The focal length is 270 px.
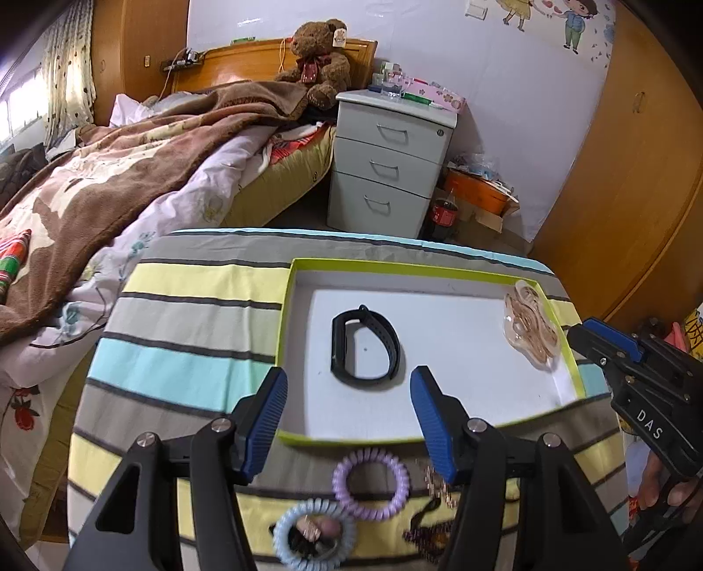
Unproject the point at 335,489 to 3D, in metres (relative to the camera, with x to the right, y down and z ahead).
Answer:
(-0.008, 0.122, 0.145)

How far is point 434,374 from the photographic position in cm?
21.2

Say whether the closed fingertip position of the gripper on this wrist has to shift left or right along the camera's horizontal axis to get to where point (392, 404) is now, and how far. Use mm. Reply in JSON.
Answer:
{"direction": "right", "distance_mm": 34}

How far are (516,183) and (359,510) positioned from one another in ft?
4.73

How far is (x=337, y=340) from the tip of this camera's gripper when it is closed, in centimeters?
7.1

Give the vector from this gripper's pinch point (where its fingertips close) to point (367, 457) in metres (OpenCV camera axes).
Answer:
(0.014, 0.070, 0.031)

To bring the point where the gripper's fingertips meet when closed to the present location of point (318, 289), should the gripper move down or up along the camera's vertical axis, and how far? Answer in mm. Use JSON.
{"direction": "up", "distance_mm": 47}

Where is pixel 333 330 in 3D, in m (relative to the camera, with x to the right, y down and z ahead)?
(-0.011, 0.021, 0.207)

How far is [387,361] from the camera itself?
21.5 centimetres

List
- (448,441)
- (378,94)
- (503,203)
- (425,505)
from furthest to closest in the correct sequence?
(503,203)
(378,94)
(425,505)
(448,441)

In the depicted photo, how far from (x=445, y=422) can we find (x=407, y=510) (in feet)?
0.41

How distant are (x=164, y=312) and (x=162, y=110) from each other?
1.47 m

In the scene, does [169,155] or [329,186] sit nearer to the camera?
[169,155]

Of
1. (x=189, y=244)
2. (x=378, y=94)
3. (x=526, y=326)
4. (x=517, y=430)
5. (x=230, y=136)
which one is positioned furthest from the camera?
(x=378, y=94)

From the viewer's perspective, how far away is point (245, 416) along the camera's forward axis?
78mm

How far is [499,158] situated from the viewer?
1.02 metres

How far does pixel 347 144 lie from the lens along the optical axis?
838 mm

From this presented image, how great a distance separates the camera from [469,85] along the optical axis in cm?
83.1

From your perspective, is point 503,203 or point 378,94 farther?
point 503,203

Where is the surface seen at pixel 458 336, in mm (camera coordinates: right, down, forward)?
(106, 32, 240)

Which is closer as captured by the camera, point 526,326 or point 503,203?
point 526,326

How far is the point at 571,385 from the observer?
19.5 cm

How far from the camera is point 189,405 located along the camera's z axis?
6.64 inches

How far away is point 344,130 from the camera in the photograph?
0.80 m

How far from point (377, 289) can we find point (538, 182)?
1.32 m

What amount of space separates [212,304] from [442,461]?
0.745ft

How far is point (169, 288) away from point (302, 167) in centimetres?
70.2
